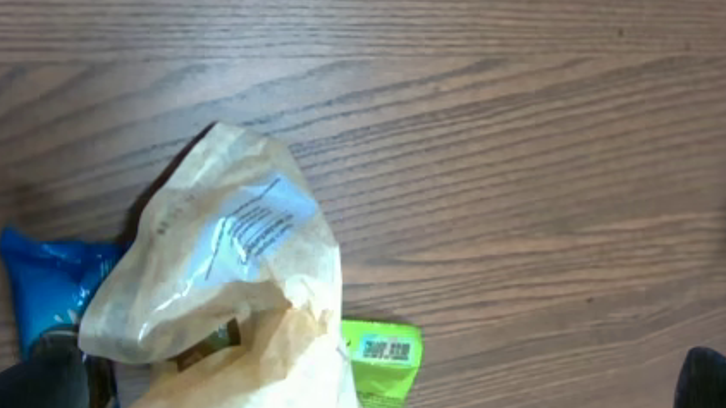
### What lateral offset separates the green snack bag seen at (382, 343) from the gripper's fingertips (millimetres)? Return JSON. Count right as positive.
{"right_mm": 7}

### How much approach distance remains between the fingertips and the green snack bag (millimetres)? Return JSON.
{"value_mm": 183}

